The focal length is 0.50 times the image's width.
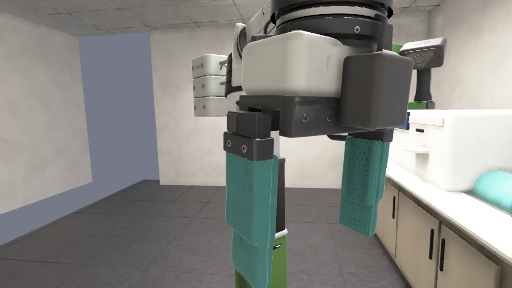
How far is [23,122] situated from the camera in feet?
13.865

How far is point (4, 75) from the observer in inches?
155.51

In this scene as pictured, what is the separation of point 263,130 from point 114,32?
6016 millimetres

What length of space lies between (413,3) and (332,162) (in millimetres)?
2764

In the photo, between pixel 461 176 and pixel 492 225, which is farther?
pixel 461 176

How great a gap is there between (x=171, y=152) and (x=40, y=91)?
7.877ft

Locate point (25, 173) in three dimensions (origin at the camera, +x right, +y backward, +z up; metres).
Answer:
(-3.746, -4.256, -0.479)

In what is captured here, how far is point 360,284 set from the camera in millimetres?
2175

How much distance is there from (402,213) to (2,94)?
17.861 feet

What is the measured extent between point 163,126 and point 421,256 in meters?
4.619

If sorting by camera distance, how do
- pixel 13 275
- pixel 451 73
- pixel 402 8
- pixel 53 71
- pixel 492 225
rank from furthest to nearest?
pixel 53 71
pixel 402 8
pixel 451 73
pixel 13 275
pixel 492 225

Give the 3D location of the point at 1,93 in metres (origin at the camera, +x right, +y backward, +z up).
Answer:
(-3.799, -3.909, 0.754)

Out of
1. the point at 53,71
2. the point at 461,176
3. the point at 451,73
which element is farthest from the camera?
the point at 53,71

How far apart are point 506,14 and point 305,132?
12.611 feet

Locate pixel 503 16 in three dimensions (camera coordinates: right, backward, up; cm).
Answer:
(257.5, -272.5, 132.7)

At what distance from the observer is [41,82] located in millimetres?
4528

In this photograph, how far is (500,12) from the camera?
276.4 centimetres

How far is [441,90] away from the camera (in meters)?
3.873

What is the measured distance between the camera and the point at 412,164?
7.030 feet

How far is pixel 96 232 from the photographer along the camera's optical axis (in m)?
3.230

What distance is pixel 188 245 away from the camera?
112.96 inches

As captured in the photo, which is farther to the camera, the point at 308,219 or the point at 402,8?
the point at 402,8

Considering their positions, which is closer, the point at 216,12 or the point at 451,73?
the point at 451,73
